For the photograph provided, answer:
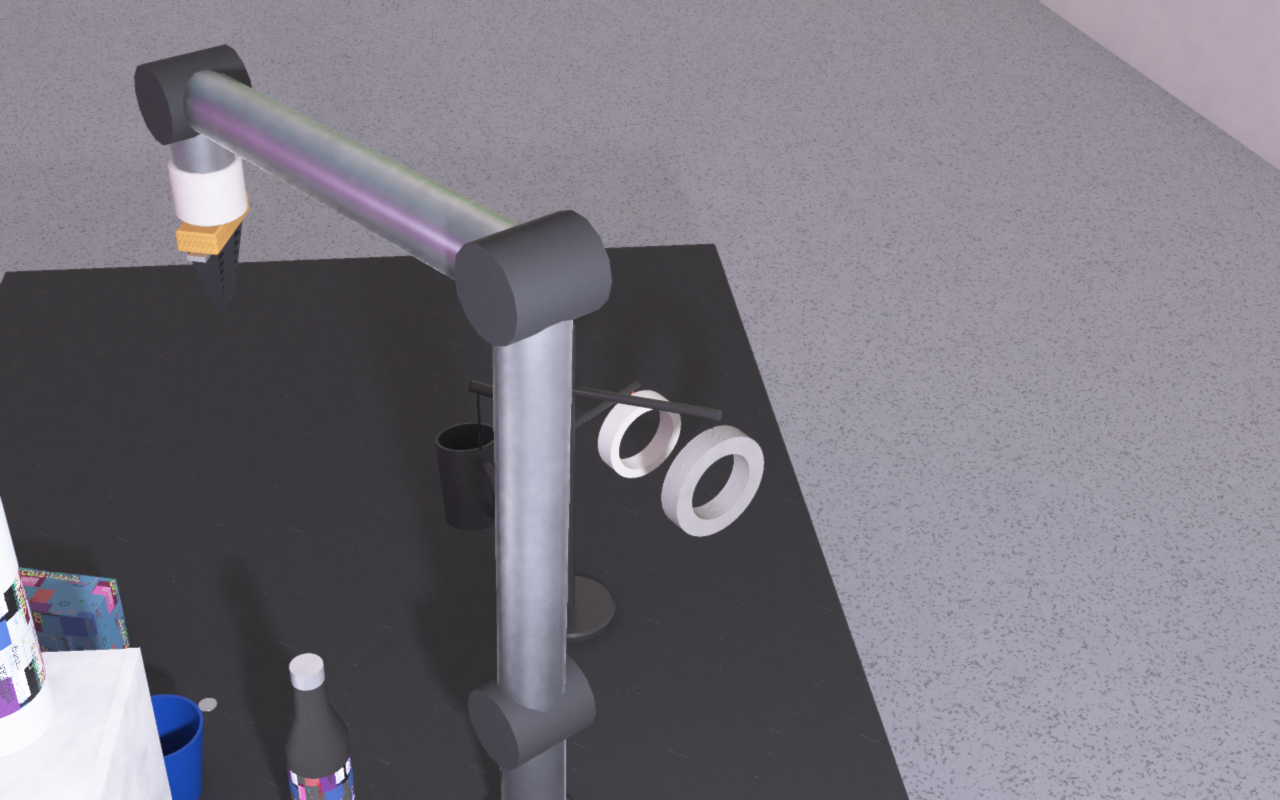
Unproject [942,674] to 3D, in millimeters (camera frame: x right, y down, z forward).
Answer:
(540, 490, 2766)

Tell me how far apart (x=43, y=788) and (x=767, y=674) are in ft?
2.605

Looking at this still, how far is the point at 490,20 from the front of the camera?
5.390 meters

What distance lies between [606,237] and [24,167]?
167.7cm

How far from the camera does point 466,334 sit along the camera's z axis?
231.3 centimetres

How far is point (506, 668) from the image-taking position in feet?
4.431

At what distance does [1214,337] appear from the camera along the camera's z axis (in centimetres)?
374.9

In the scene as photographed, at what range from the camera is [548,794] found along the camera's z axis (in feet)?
4.715

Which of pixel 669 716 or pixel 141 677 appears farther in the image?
pixel 669 716

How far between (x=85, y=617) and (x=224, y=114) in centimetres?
58.0

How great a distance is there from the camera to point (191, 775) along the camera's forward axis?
5.023 feet

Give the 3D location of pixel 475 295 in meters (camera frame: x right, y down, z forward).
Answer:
(-0.120, -0.077, 1.134)

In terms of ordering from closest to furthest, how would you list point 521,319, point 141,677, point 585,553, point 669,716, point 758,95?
point 521,319
point 141,677
point 669,716
point 585,553
point 758,95

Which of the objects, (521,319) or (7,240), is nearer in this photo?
(521,319)

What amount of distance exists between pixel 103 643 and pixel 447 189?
0.760m

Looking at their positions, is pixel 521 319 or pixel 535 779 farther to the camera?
pixel 535 779

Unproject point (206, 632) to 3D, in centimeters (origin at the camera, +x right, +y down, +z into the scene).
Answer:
(-49.5, 26.5, 176.7)

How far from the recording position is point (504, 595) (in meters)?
1.302

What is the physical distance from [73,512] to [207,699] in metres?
0.402

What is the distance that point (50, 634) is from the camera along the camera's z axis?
65.47 inches

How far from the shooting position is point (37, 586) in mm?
1680

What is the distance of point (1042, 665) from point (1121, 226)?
1813 millimetres

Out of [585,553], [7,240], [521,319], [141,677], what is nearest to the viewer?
[521,319]
